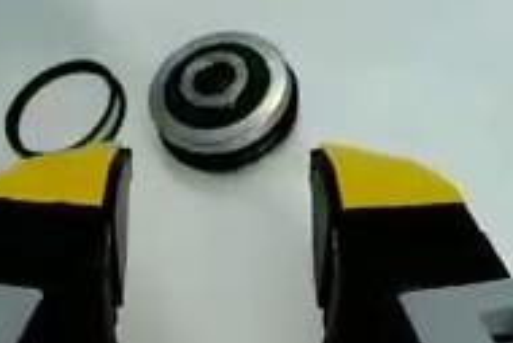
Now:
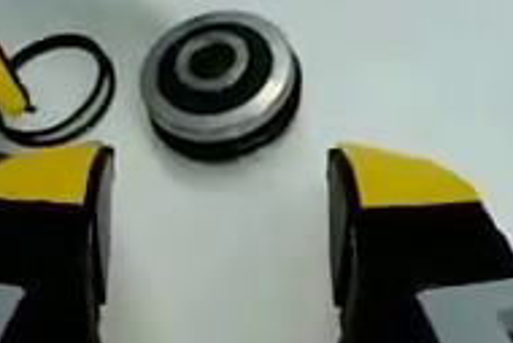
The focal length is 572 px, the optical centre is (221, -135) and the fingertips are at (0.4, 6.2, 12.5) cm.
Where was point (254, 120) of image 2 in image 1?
[254, 132]
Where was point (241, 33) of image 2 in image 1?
[240, 52]
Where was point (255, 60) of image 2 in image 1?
[253, 76]
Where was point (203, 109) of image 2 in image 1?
[208, 123]
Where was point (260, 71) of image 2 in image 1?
[259, 86]
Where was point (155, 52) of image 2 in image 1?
[161, 73]
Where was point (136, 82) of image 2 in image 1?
[144, 101]
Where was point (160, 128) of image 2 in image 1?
[169, 142]
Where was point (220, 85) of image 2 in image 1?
[222, 100]
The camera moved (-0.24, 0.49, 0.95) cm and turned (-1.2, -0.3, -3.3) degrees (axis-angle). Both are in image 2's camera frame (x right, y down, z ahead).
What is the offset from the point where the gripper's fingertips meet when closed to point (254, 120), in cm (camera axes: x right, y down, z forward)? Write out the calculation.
In image 1: (254, 132)
Lens distortion: too large to triangulate
Depth ≈ 12.8 cm
Right of the camera ≈ 0.8 cm
Down from the camera ≈ 6.1 cm
From the fingertips = (right, down, depth) − fingertips = (0.8, 6.1, 12.8) − (0.4, 6.2, 12.5) = (0.4, -0.1, 0.3) cm
Between the fingers? yes
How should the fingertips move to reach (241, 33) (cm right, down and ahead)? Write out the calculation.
In image 1: (240, 52)
Lens distortion: small
Without the rotation = (240, 52) rotated by (1.2, 0.3, 3.3) degrees = (232, 40)
Disparity in x = 232 − 241 = -9 px, too small to triangulate
Depth ≈ 14.8 cm
Right of the camera ≈ 0.5 cm
Down from the camera ≈ 4.5 cm
From the fingertips = (right, down, depth) − fingertips = (0.5, 4.5, 14.8) − (0.4, 6.2, 12.5) = (0.1, -1.7, 2.3) cm
Between the fingers? no
